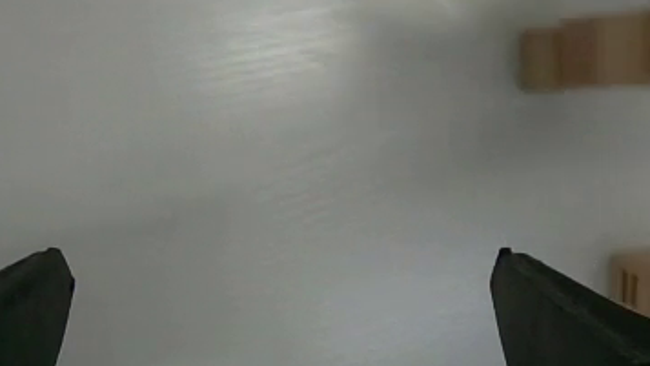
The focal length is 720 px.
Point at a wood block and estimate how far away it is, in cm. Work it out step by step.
Pixel: (539, 42)
Edge pixels: (538, 30), (538, 90)
Apparent span = 90 − 30 = 60 px
True span ≈ 2.9 cm
Distance from the camera = focal length × true span ÷ apparent span = 720 × 2.9 ÷ 60 = 34.8 cm
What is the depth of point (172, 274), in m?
0.321
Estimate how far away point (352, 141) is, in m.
0.335
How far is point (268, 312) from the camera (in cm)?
33.5
